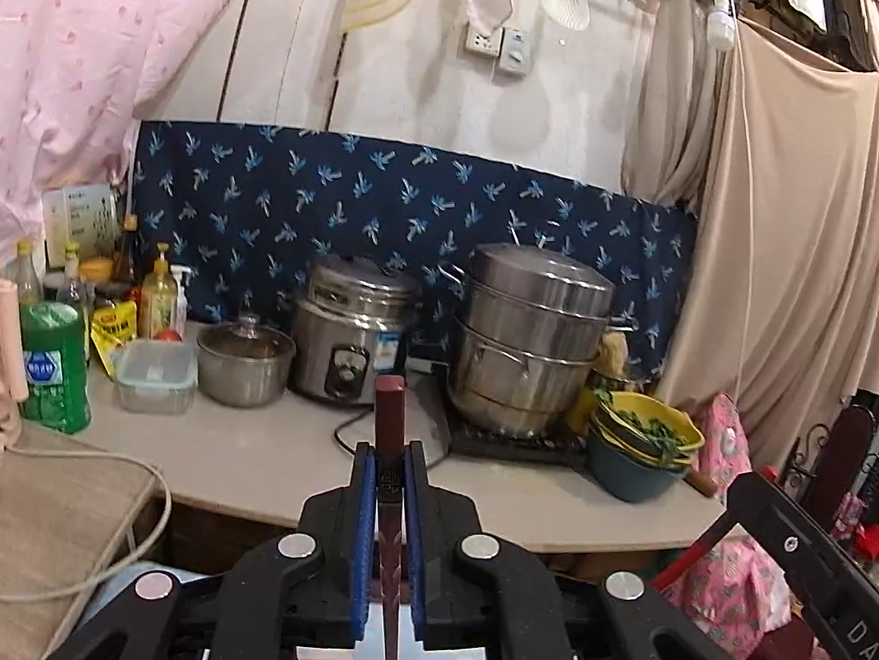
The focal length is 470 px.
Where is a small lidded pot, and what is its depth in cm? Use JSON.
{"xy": [245, 361], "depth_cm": 78.4}
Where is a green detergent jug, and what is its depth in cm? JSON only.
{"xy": [54, 365], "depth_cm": 54.3}
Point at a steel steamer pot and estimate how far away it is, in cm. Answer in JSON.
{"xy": [529, 334], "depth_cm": 75.1}
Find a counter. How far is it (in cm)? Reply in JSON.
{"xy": [251, 464], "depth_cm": 67.2}
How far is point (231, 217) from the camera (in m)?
1.050
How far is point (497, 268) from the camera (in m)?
0.776
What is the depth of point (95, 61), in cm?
65.9
